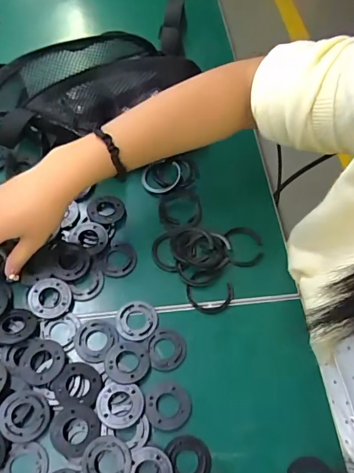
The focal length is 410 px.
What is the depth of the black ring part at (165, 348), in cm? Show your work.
Endpoints: (167, 329), (167, 372)
True size ~ 4.4 cm
Size in pixels = 372 - 329 = 43 px
Distance from the camera = focal length * true size / size in pixels = 410 * 4.4 / 43 = 42.0 cm
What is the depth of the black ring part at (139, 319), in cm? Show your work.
Endpoints: (115, 321), (158, 321)
True size ~ 4.6 cm
Size in pixels = 158 - 115 = 43 px
Distance from the camera = focal length * true size / size in pixels = 410 * 4.6 / 43 = 43.9 cm
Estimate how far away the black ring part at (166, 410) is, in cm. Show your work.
Endpoints: (168, 382), (168, 432)
True size ~ 4.8 cm
Size in pixels = 432 - 382 = 50 px
Distance from the camera = focal length * true size / size in pixels = 410 * 4.8 / 50 = 39.4 cm
